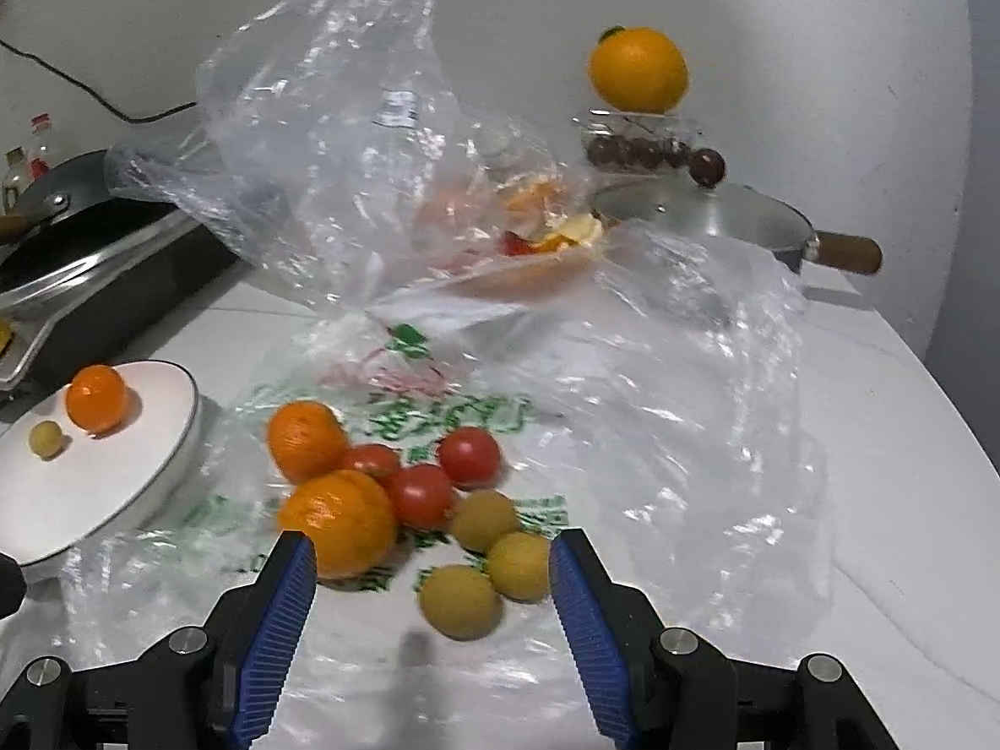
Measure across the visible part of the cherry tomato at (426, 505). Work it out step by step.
Actual size: about 2.7 cm
Edge pixels: (413, 466), (434, 529)
Size in the image = sqrt((434 - 413)^2 + (529 - 466)^2) = 66 px
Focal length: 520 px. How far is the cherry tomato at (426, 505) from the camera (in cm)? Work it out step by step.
Distance from the camera = focal length * actual size / size in the image = 520 * 2.7 / 66 = 21.3 cm
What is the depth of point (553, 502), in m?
0.218
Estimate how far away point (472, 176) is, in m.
0.345
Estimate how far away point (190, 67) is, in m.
0.562
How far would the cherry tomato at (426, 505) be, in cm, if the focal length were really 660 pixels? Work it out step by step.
Distance from the camera = focal length * actual size / size in the image = 660 * 2.7 / 66 = 27.0 cm
